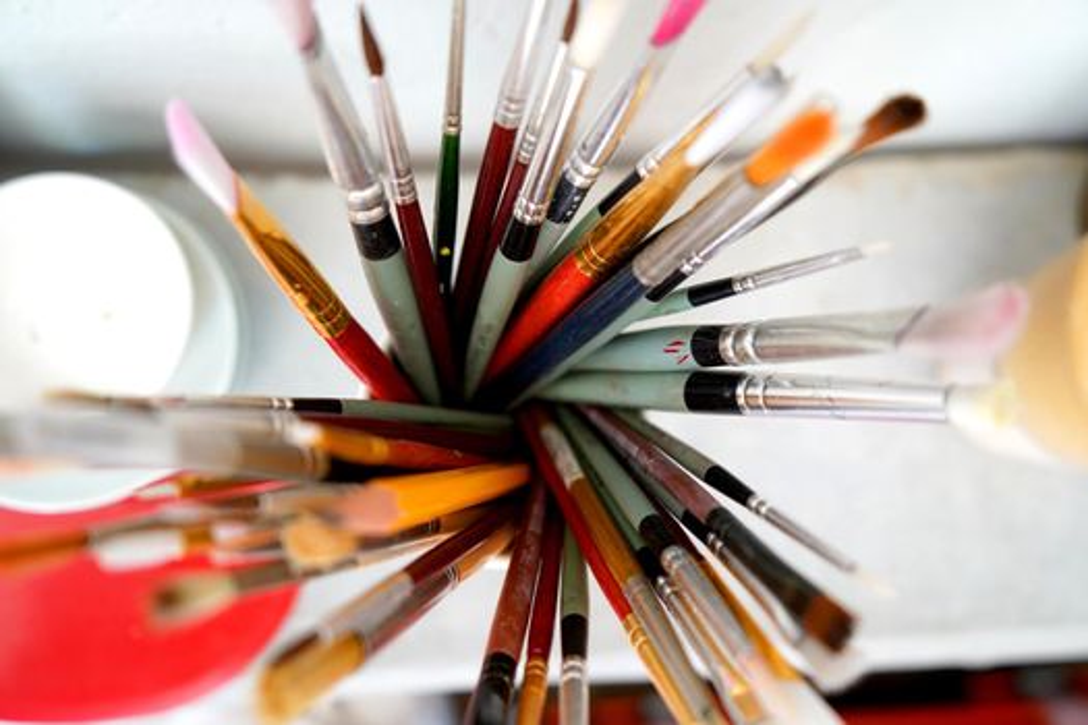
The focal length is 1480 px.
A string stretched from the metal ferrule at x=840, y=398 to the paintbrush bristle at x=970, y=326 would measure 2.1 in.
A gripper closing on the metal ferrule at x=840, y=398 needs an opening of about 0.3 in.
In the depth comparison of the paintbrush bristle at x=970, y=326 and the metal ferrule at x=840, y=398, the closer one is the paintbrush bristle.
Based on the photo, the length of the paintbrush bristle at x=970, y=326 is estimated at 1.0 in.
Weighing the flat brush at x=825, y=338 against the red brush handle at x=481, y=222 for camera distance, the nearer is the flat brush.
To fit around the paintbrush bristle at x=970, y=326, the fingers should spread 0.5 in.
